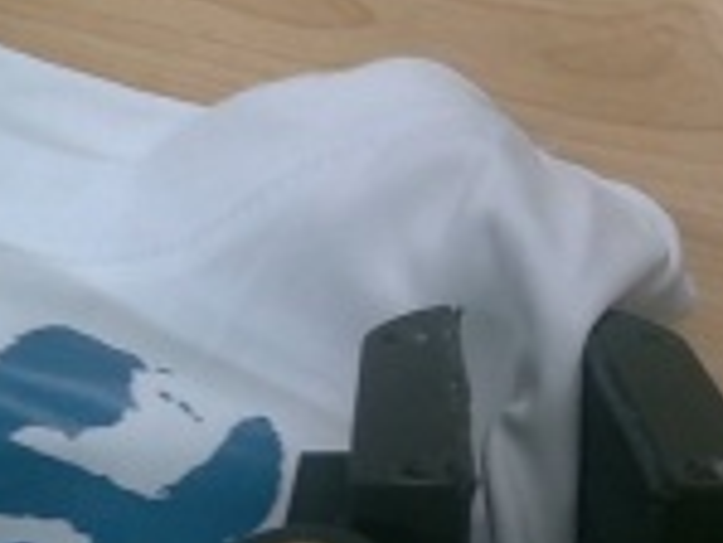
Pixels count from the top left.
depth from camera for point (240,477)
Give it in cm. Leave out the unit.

10

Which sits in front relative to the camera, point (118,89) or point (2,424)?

point (2,424)

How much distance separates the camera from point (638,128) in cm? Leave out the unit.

16

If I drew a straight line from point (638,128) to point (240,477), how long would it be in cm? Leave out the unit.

9

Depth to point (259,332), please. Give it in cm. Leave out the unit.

11

